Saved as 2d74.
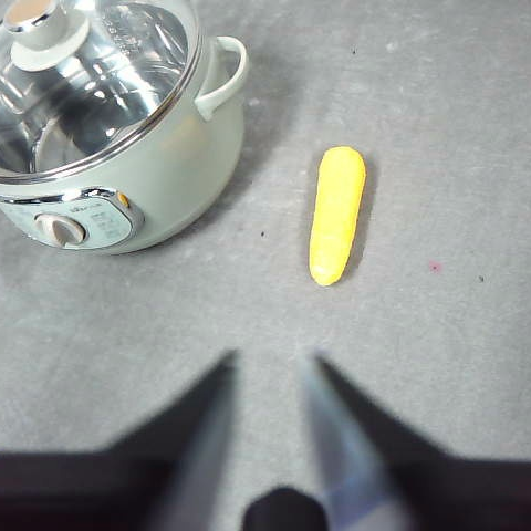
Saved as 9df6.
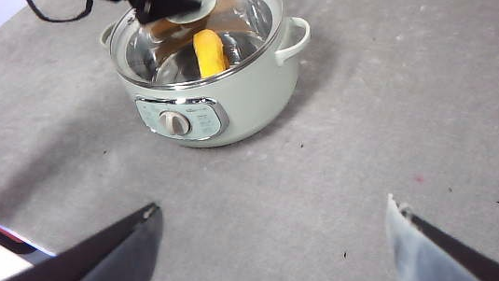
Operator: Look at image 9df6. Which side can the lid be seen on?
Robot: left
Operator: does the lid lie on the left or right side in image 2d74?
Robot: left
